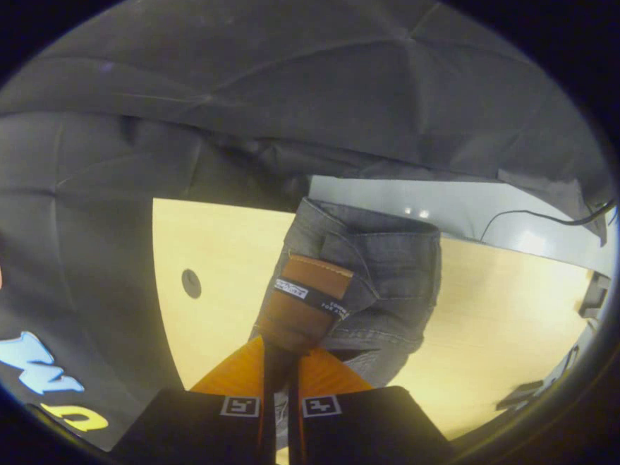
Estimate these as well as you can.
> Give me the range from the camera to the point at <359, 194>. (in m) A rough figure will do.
Approx. 0.93 meters.
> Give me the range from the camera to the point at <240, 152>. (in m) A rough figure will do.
Approx. 0.69 meters.
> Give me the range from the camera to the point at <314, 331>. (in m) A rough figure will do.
Approx. 0.11 meters.
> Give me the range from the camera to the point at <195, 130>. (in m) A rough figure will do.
Approx. 0.48 meters.
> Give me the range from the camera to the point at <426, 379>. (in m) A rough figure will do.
Approx. 0.20 meters.
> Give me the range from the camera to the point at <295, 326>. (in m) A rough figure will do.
Approx. 0.11 meters.
